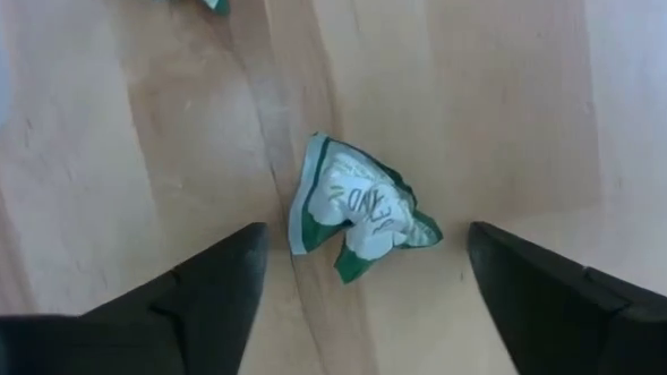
- distance camera to the point at [503, 297]: 8.9 cm
- the point at [157, 189] ↔ the crumpled green-and-white paper sweetener packet at [359, 207] distance: 6.0 cm
- 3D dist the point at [460, 139] to the point at [503, 297]: 4.4 cm
- the point at [442, 156] ↔ the point at [395, 71] distance: 2.8 cm
- distance camera to the crumpled green-and-white paper sweetener packet at [359, 207]: 9.8 cm
- the point at [460, 139] distance to camera: 10.6 cm
- direct distance the point at [190, 109]–the point at [338, 346]: 8.4 cm
- measured depth of the point at [338, 346]: 11.6 cm
